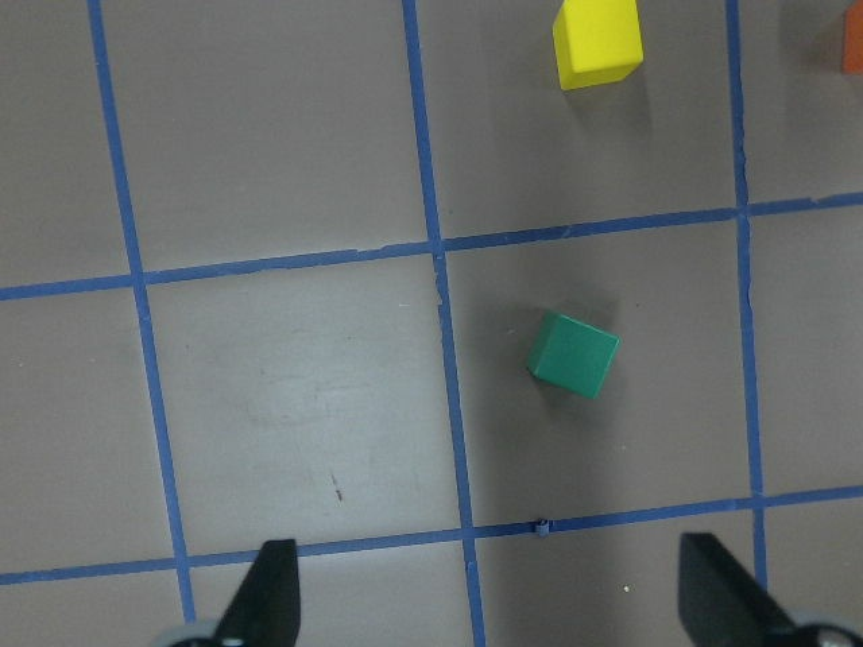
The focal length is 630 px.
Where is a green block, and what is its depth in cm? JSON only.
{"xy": [573, 353], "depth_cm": 44.9}
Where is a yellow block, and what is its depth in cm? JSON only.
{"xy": [598, 33], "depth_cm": 42.7}
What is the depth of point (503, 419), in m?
0.51
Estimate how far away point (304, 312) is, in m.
0.50
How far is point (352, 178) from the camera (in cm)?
48.6
